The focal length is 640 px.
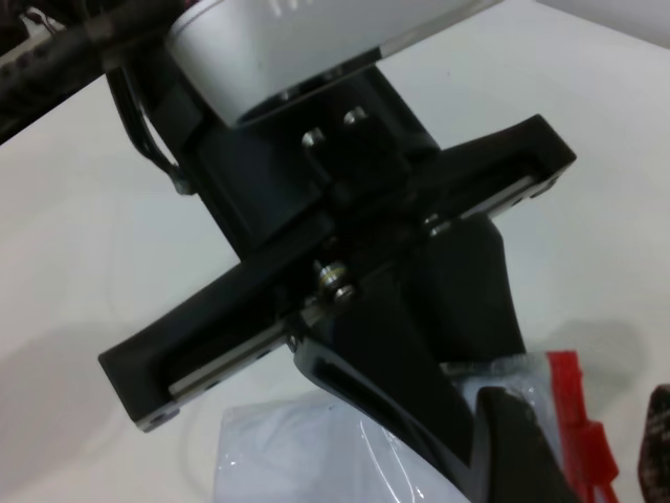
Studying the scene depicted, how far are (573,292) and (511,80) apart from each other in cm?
17.2

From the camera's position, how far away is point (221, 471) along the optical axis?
0.33m

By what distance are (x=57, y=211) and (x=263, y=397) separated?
0.957ft

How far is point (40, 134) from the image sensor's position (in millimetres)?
624

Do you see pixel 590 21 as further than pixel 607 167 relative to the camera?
Yes

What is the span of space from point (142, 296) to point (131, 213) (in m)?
0.09

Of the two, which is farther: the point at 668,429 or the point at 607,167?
the point at 607,167

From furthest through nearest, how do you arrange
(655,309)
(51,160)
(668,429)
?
(51,160)
(655,309)
(668,429)

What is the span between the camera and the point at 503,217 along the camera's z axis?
350 mm

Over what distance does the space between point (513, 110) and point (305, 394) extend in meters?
0.22

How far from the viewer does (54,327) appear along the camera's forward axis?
1.455ft

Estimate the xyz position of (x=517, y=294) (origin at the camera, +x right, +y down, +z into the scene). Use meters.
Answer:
(0.094, 0.019, 0.320)

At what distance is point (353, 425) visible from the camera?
311 mm

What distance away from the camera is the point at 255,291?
138 mm

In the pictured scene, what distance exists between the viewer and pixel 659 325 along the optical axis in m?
0.28

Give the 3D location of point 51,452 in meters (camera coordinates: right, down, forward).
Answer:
(-0.163, 0.114, 0.377)

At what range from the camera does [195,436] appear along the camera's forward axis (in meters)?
0.34

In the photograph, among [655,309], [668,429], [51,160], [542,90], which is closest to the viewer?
[668,429]

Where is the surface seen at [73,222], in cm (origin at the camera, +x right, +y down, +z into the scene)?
(-20.4, -2.7, 51.2)

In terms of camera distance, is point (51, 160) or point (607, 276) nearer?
point (607, 276)

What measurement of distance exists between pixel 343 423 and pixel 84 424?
166 millimetres

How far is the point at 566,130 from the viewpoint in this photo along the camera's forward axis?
0.37 m

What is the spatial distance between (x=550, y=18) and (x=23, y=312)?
42.7cm
